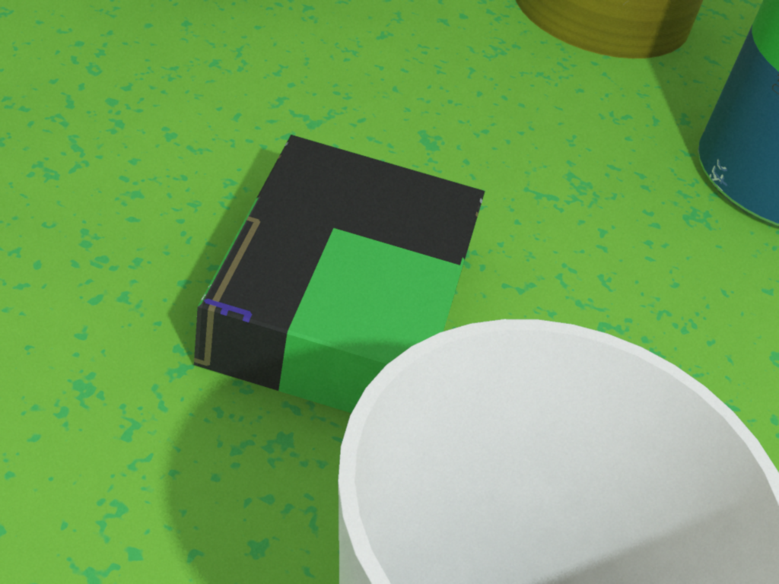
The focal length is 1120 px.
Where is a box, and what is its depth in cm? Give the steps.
Location: (335, 274)
Endpoints: (230, 245), (449, 311)
Span in pixels = sqrt((449 - 230)^2 + (311 - 245)^2) = 229 px
Actual span ≈ 7.0 cm
Depth = focal length * actual span / span in pixels = 1120 * 7.0 / 229 = 34.2 cm
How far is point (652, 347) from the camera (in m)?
0.38
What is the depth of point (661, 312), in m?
0.40
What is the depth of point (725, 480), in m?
0.23
